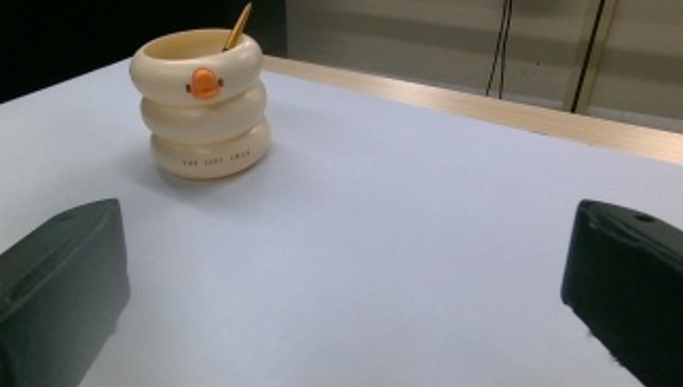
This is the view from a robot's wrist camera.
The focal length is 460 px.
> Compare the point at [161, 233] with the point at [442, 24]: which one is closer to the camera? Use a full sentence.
Comparing the point at [161, 233] with the point at [442, 24], the nearer to the camera is the point at [161, 233].
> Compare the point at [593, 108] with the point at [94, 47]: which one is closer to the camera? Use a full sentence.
Comparing the point at [593, 108] with the point at [94, 47], the nearer to the camera is the point at [94, 47].
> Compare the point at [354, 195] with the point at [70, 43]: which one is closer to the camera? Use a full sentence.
Comparing the point at [354, 195] with the point at [70, 43], the nearer to the camera is the point at [354, 195].
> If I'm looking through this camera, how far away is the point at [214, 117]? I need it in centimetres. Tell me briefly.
The scene depth at the point at [214, 117] is 33.0 cm.
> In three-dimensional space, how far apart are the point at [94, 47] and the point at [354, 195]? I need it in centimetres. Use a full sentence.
The distance of the point at [94, 47] from the point at [354, 195] is about 89.7 cm.
